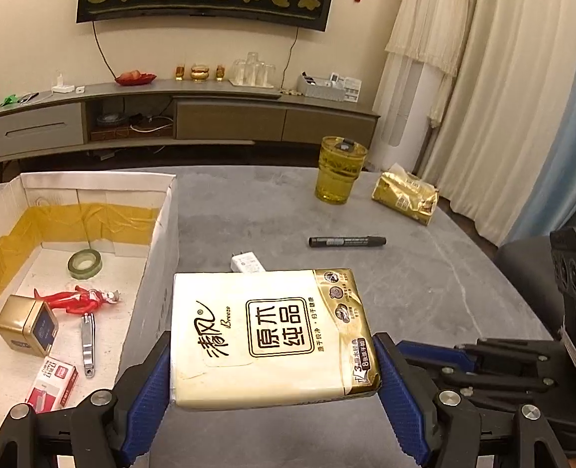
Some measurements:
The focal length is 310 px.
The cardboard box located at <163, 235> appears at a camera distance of 25.2 centimeters.
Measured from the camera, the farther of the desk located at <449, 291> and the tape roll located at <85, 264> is the desk.
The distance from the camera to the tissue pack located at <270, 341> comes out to 10.1 centimeters.
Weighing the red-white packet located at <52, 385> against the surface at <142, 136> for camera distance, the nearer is the red-white packet located at <52, 385>.
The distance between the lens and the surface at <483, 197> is 158.5 centimeters.
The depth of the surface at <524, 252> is 80.8 centimeters.
